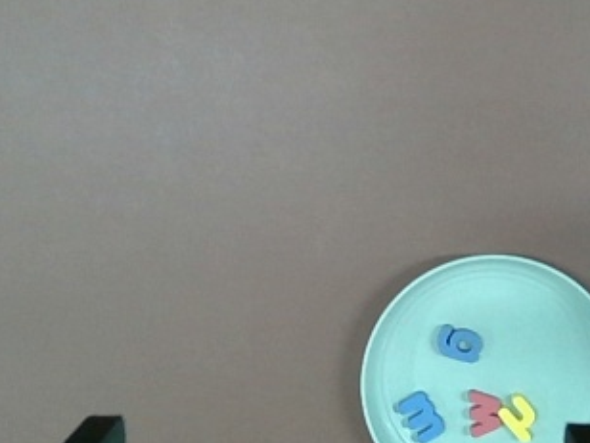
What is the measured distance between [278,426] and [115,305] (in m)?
0.160

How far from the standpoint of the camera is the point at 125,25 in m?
0.589

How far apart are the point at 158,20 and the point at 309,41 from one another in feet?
0.390

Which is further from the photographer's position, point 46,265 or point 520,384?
point 46,265

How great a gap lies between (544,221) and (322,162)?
17.9 cm

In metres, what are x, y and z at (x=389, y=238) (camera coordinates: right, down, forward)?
(0.074, 0.013, 0.577)

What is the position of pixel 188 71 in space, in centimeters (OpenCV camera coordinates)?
(-8.1, -11.6, 58.6)

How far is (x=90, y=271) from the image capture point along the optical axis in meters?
0.613

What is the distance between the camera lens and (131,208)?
603 mm

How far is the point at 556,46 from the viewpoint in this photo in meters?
0.543

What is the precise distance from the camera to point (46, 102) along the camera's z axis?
60.4 centimetres

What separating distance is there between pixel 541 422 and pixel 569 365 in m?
0.050

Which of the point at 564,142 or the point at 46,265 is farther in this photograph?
the point at 46,265

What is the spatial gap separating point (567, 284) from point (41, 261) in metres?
0.410

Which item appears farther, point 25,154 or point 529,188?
point 25,154

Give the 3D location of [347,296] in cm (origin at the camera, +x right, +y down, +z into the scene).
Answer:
(4.2, 5.8, 58.6)

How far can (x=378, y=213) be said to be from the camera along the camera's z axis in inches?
22.67

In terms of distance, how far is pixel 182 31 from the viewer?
1.914 feet

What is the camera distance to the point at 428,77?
56.0 centimetres

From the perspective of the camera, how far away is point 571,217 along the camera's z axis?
555 millimetres

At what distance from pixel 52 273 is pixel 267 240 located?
173 mm
